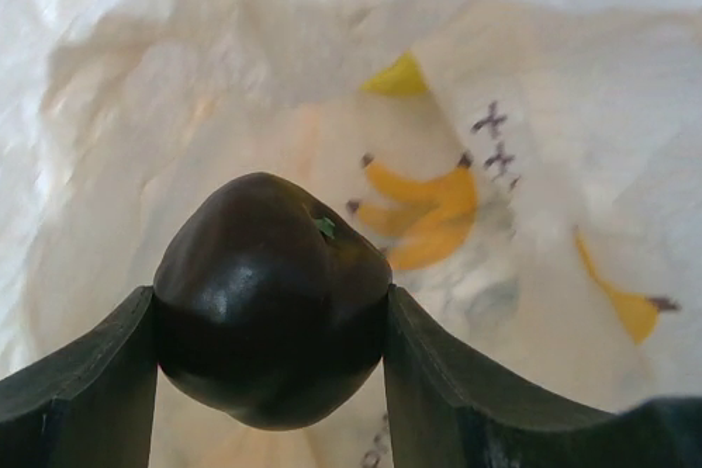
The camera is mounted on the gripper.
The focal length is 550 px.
Input: Set the gripper width for the glossy dark purple fake fruit at pixel (270, 288): how wide is it? (Unit: cm) Roughly is fine.
Output: Around 6cm
Input: depth of the glossy dark purple fake fruit at pixel (270, 288)
(Unit: cm) Roughly is fine.
Output: Around 12cm
